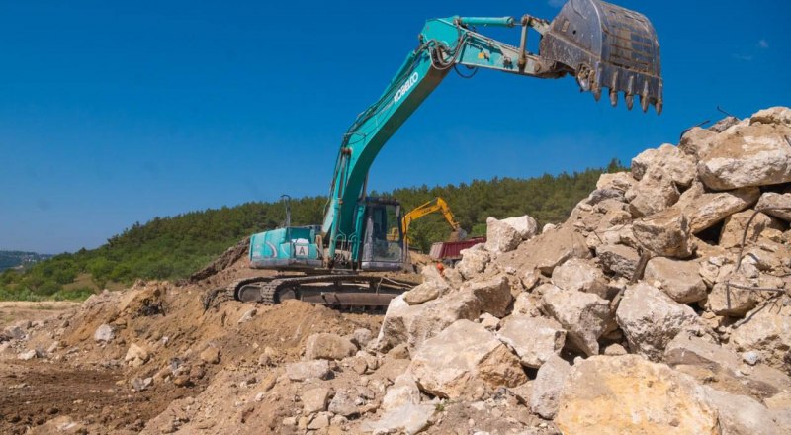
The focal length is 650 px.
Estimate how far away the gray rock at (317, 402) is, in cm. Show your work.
Edges: (300, 397), (329, 397)
Actual size ≈ 23.7 cm
Size in pixels = 329 - 300 = 29 px
Distance = focal length * actual size / size in pixels = 650 * 23.7 / 29 = 531.2 cm
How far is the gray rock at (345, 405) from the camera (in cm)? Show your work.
Edges: (328, 409), (359, 409)
Actual size ≈ 24.5 cm
Size in pixels = 359 - 328 = 31 px
Distance = focal length * actual size / size in pixels = 650 * 24.5 / 31 = 513.7 cm
